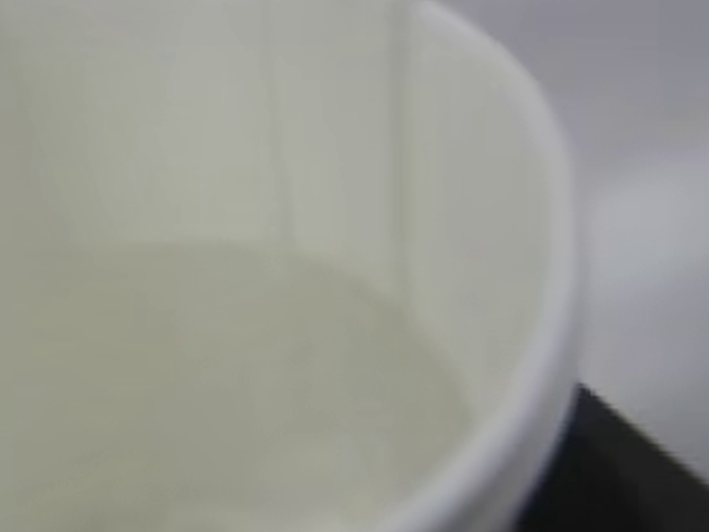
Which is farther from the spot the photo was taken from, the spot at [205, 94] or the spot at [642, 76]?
the spot at [642, 76]
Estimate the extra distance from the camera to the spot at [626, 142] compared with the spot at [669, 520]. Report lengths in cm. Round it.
19 centimetres
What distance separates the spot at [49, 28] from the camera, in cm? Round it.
12 centimetres
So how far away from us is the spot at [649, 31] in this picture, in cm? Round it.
32 centimetres
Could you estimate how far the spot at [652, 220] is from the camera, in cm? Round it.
26 centimetres
